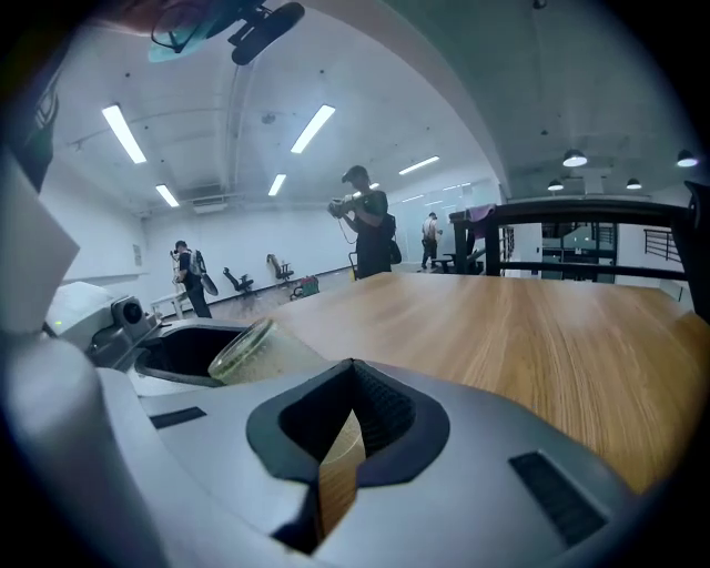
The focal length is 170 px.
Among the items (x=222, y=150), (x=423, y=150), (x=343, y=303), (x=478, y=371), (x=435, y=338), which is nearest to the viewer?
(x=478, y=371)

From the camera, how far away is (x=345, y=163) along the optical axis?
4.30 metres

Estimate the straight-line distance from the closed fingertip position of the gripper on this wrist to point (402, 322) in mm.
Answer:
268

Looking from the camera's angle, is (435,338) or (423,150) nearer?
(435,338)

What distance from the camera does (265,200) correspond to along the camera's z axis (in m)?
4.77

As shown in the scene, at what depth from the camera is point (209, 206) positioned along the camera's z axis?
3.70m

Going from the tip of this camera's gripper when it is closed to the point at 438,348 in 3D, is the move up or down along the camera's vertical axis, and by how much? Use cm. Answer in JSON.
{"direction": "down", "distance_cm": 5.5}

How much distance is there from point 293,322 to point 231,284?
18.543 ft

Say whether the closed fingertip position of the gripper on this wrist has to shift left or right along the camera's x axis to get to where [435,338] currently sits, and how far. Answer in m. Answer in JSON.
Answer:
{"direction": "right", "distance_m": 0.144}

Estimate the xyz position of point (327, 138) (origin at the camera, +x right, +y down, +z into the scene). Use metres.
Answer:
(-0.655, -3.259, 3.104)

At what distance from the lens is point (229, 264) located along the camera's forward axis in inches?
177.34

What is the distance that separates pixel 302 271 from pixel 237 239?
239.8 cm

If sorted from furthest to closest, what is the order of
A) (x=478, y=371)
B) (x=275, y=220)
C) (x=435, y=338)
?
(x=275, y=220)
(x=435, y=338)
(x=478, y=371)

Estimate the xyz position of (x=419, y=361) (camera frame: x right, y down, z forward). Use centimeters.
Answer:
(9.2, 11.8, 22.1)

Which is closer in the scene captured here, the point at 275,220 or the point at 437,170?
the point at 437,170

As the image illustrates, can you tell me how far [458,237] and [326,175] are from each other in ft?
17.52

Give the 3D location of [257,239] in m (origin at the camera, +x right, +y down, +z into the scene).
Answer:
(-3.192, -1.341, 4.865)

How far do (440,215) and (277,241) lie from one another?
524.0cm

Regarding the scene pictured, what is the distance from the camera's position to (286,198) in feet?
16.72

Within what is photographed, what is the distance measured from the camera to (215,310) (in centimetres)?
386.8

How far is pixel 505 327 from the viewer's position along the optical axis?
9.30 inches

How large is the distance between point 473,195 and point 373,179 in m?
3.43

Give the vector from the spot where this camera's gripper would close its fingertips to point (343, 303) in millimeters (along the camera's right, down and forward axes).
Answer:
(-36, 23, 436)

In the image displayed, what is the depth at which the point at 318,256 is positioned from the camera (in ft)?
19.66

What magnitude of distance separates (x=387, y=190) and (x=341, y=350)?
641.3 centimetres

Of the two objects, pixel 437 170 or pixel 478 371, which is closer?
pixel 478 371

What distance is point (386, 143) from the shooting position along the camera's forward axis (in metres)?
3.59
